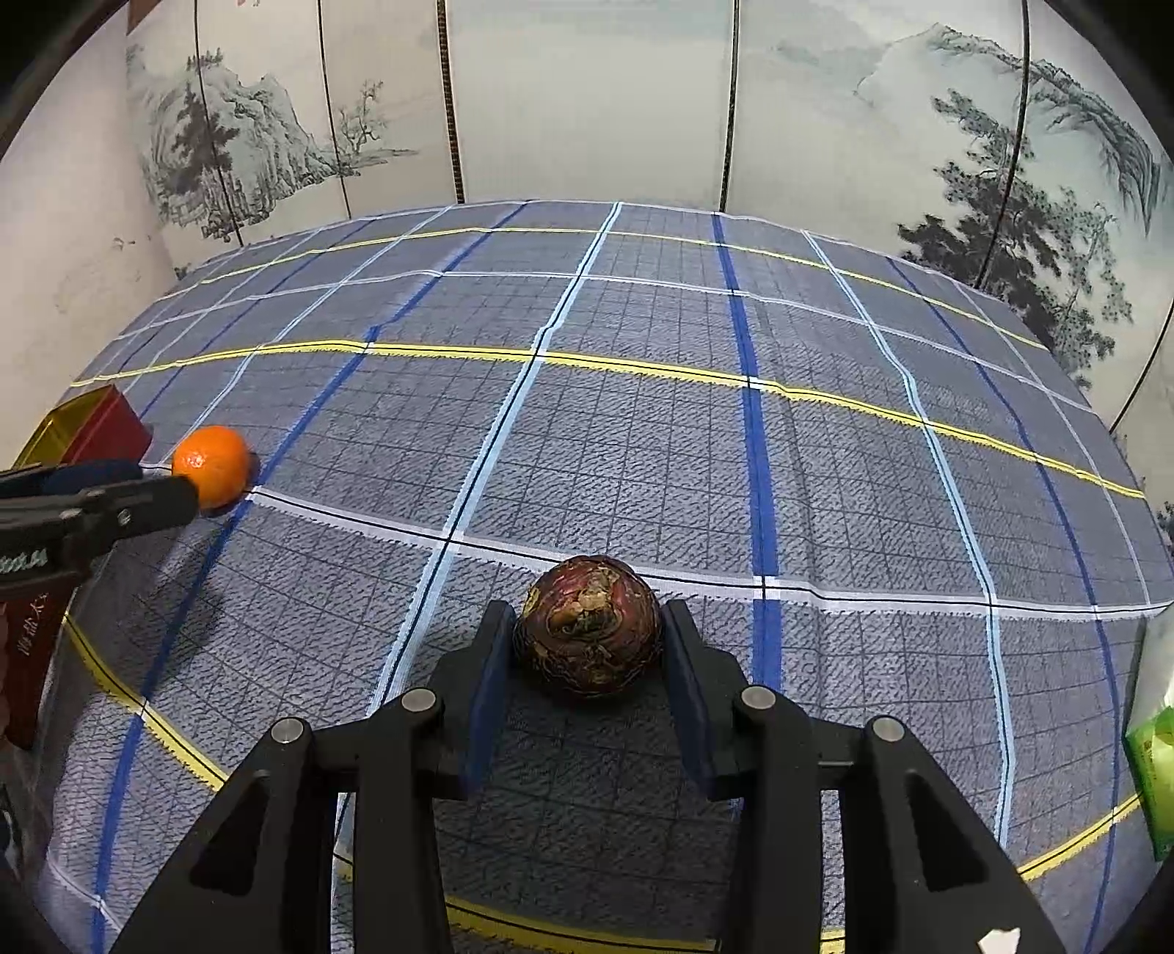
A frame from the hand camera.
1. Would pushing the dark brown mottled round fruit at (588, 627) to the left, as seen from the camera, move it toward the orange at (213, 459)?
Yes
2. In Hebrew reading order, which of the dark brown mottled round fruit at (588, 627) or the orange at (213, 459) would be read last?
The orange
